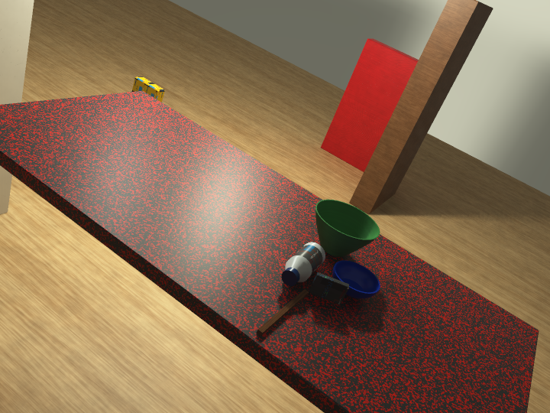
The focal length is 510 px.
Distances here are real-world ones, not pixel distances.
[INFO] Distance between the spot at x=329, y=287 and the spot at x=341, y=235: 0.126 metres
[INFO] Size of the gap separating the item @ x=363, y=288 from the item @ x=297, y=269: 0.023 metres
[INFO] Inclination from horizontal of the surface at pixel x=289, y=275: 89 degrees
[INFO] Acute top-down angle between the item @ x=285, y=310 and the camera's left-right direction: 58 degrees
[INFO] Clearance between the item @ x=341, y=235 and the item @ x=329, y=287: 0.111 metres
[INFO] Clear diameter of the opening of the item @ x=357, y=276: 0.088 metres
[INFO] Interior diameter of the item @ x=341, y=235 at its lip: 0.137 metres
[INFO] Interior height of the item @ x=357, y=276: 0.028 metres
